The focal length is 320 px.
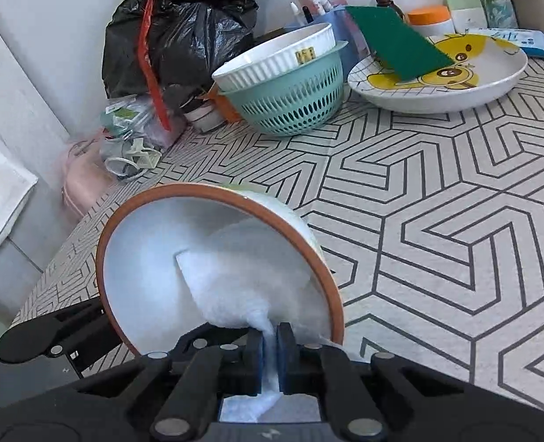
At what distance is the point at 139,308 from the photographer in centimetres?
13.6

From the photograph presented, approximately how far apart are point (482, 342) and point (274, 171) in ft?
0.797

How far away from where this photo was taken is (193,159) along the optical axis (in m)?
0.465

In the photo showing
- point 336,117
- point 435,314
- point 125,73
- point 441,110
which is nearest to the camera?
point 435,314

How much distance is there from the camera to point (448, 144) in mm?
233

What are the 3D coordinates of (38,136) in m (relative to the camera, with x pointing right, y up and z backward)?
(-0.690, 0.272, -0.780)

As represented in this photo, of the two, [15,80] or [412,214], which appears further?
[15,80]

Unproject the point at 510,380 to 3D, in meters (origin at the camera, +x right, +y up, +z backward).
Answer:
(0.104, -0.065, -0.102)

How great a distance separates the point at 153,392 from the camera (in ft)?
0.219

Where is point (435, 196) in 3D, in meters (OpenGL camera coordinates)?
(0.109, 0.019, -0.202)

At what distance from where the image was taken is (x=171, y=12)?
0.425m

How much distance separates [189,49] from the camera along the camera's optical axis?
41.7 centimetres

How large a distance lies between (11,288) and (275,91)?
0.847m

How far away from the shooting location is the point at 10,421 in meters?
0.041

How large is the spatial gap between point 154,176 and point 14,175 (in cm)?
48.7

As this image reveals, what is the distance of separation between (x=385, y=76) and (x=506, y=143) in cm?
19.5

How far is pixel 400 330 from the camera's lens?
14.9 cm

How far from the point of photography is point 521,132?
0.203 metres

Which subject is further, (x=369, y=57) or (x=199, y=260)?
(x=369, y=57)

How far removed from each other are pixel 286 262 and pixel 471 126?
0.222 meters

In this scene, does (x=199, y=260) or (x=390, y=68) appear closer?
(x=199, y=260)

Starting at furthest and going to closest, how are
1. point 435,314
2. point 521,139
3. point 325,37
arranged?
point 325,37, point 521,139, point 435,314

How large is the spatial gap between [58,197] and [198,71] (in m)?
0.672
